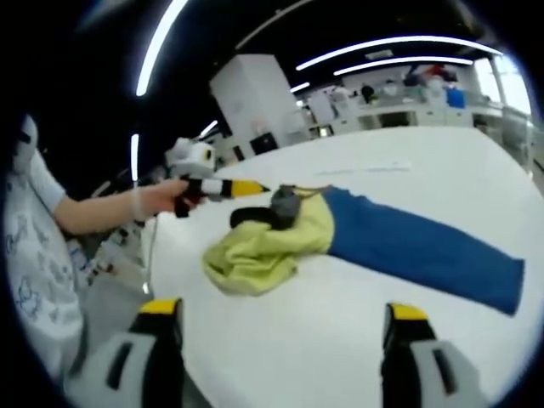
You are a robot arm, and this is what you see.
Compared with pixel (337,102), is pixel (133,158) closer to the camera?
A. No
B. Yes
A
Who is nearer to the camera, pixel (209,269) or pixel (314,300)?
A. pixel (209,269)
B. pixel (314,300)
B
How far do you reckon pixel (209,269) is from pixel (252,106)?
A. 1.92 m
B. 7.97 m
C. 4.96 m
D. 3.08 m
D
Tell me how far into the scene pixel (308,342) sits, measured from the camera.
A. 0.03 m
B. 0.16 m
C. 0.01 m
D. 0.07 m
B
